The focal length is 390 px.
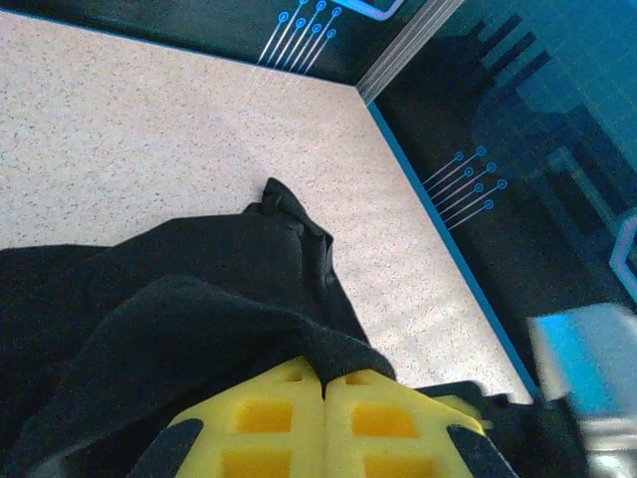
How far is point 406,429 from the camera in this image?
0.07 meters

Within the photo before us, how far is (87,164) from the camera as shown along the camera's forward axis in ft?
1.31

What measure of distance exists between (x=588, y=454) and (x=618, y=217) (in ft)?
1.86

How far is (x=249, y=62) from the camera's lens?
0.67 meters

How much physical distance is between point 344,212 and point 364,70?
0.40 m

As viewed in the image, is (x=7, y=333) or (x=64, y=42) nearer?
(x=7, y=333)

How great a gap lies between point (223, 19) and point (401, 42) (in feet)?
1.22

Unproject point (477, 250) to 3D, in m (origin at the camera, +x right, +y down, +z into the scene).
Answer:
(0.305, 0.023, 0.741)

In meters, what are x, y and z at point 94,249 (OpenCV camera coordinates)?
(-0.205, 0.010, 0.352)

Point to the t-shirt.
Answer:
[180,300]

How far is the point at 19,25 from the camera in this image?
0.44 metres

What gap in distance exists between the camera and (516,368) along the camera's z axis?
2.189ft

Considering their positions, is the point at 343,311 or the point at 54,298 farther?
the point at 343,311

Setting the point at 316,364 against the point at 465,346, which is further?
the point at 465,346

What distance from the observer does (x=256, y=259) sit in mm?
428

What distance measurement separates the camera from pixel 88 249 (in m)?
0.35

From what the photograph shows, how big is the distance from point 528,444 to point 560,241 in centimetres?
58.7

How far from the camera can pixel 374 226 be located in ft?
2.07
